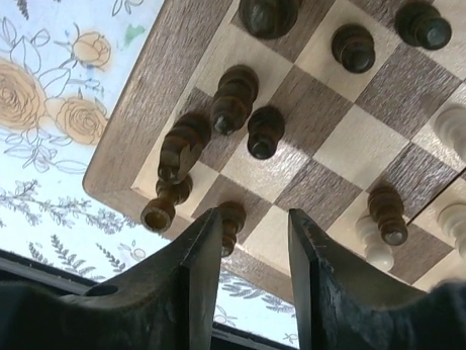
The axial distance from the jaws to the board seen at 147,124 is 4.9 centimeters.
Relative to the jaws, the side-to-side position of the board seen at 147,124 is 4.8 centimeters left.
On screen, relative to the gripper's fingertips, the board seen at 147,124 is higher.
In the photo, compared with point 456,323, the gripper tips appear higher.
